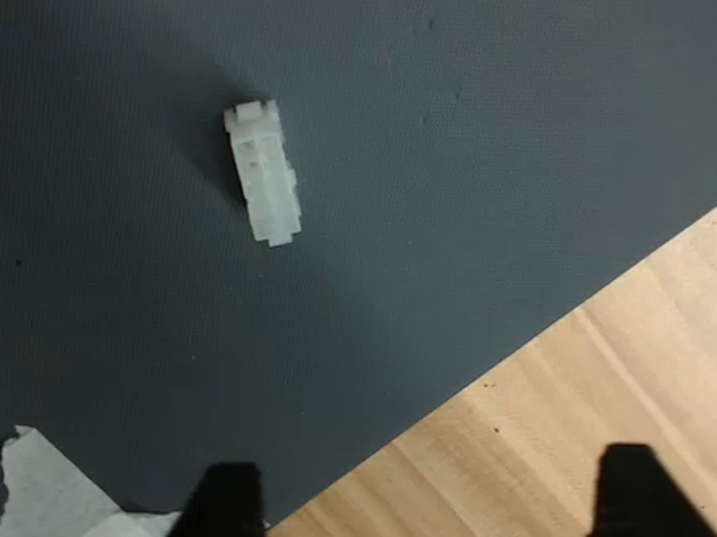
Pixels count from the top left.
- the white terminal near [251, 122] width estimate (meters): 0.010
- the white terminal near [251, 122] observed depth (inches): 8.0
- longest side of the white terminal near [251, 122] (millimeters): 30
